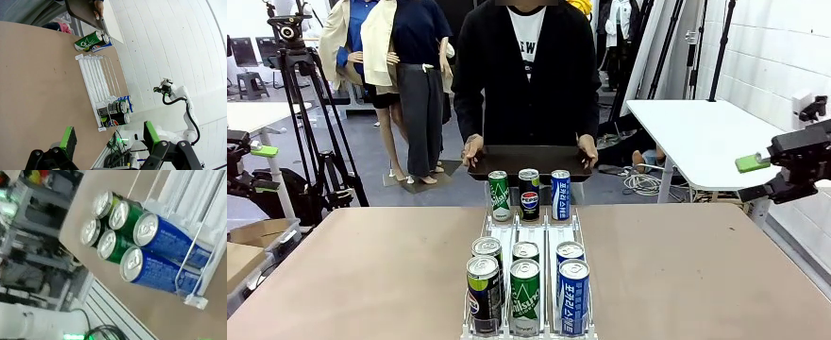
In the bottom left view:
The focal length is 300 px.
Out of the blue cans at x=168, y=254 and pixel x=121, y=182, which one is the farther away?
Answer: pixel x=121, y=182
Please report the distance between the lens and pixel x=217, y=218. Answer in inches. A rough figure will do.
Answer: 19 inches
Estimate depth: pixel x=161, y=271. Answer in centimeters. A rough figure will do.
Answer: 42 centimeters
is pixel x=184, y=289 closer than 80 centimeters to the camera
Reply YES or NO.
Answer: YES
